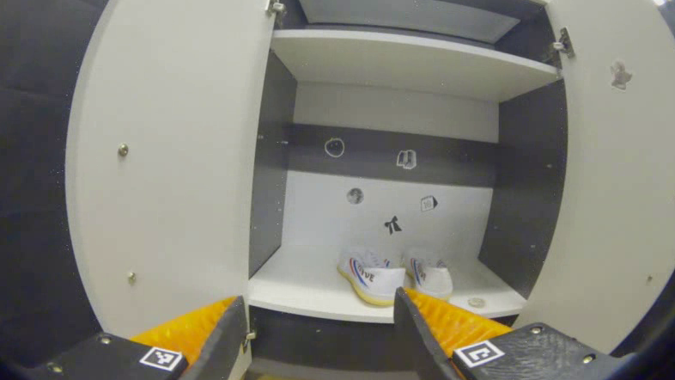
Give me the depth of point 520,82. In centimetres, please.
42.2
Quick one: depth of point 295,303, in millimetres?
436
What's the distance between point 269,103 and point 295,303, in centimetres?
39.7
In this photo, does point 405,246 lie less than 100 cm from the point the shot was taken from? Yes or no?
yes
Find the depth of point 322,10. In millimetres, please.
504
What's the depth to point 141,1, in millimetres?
101
